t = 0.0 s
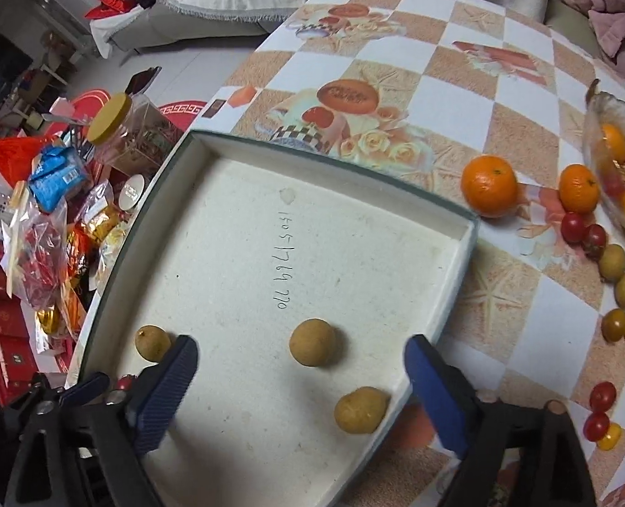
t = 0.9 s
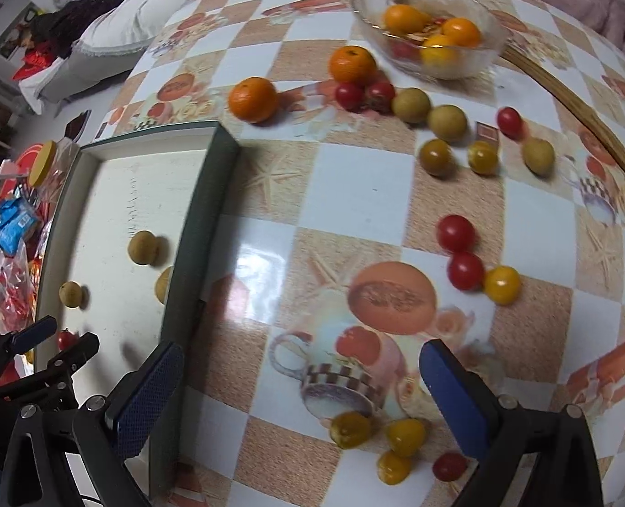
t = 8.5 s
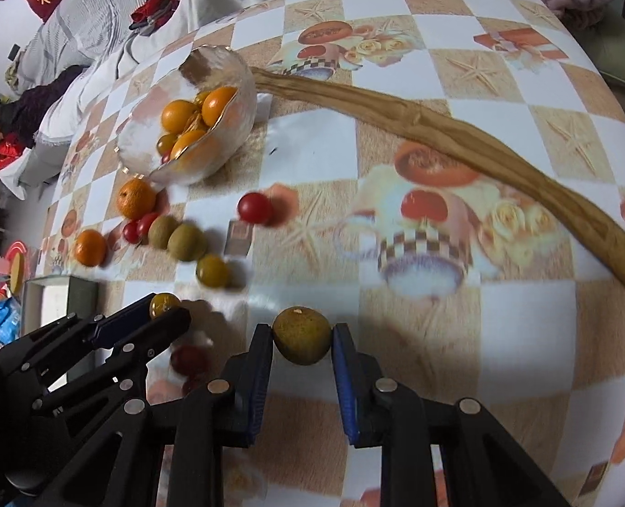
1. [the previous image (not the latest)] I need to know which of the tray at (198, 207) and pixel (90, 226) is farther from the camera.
pixel (90, 226)
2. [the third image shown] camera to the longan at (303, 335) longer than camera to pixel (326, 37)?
No
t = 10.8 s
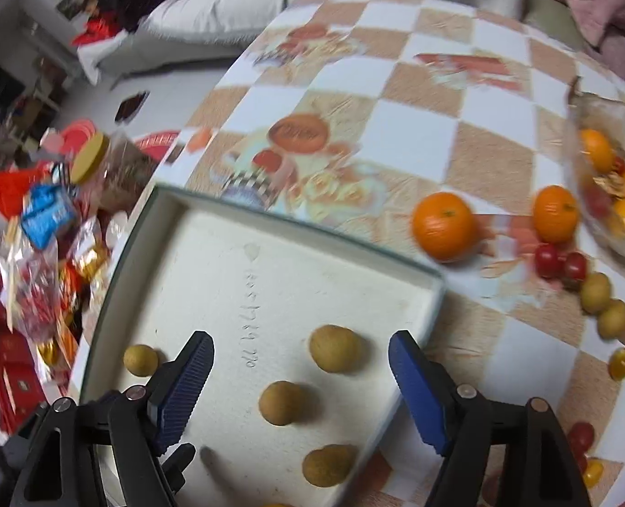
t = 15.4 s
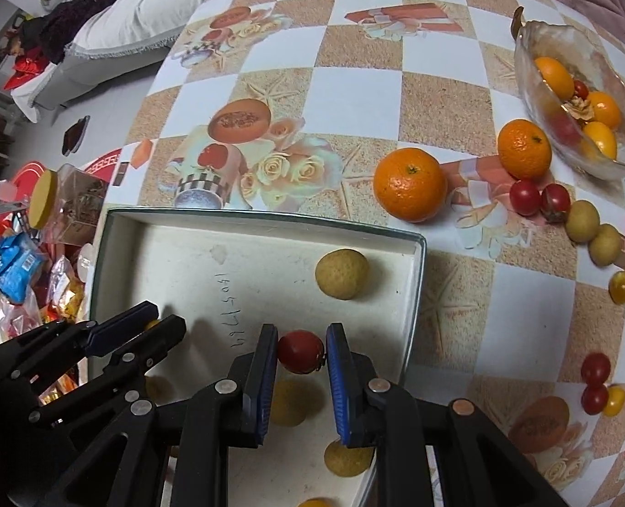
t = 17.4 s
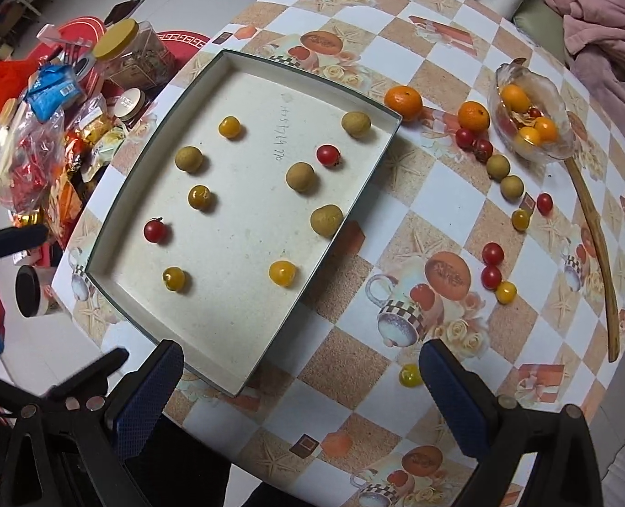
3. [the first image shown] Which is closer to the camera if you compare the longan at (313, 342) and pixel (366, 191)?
longan at (313, 342)
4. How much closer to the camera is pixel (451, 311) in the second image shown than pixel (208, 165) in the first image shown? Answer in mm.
70
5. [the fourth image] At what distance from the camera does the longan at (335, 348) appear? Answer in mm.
132
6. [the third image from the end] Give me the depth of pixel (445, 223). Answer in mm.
130
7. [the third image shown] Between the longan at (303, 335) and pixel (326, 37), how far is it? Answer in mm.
256
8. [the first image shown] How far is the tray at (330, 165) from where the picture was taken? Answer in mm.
158
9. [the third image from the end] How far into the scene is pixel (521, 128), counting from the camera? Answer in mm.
159
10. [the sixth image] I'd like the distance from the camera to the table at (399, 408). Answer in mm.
235
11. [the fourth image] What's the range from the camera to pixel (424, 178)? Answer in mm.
171
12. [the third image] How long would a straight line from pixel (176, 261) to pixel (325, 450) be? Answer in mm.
162
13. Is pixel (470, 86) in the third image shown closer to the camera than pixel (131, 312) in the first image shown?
Yes
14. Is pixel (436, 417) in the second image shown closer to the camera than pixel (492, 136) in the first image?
Yes
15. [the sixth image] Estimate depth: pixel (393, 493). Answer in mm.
219
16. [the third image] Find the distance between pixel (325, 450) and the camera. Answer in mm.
128
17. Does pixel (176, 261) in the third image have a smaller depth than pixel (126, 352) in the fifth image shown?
No
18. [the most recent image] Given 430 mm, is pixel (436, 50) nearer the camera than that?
Yes
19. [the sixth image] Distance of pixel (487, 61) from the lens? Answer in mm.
258
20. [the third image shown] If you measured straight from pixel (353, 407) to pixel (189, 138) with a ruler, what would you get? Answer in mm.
186
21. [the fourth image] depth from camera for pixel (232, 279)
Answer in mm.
182
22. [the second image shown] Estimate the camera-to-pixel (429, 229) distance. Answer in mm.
159
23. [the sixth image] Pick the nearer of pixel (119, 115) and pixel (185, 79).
pixel (185, 79)
